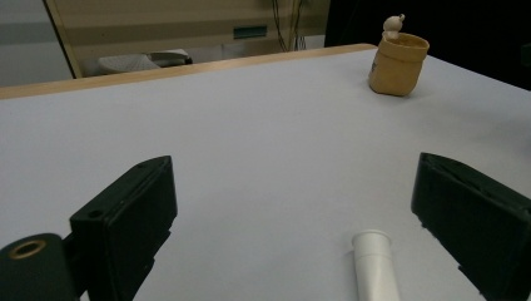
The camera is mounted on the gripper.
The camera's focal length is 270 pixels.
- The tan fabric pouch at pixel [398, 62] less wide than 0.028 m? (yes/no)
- No.
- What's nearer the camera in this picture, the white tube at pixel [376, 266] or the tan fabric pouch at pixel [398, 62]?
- The white tube.
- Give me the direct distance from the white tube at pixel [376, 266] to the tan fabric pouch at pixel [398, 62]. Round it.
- 13 in.
